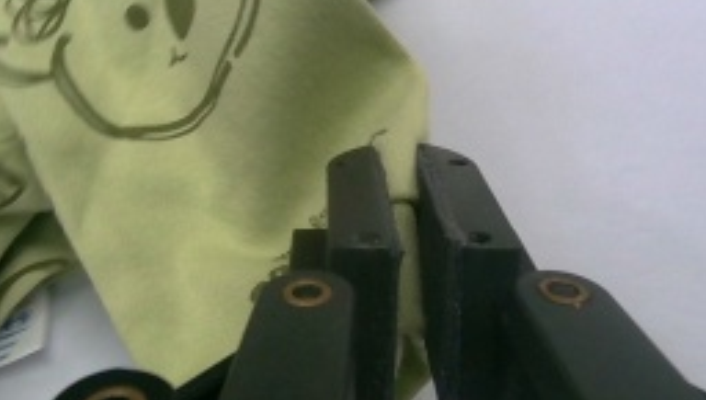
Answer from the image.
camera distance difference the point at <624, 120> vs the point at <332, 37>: 2.2 inches
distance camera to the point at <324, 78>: 4.8 inches
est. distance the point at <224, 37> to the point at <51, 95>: 2.0 inches
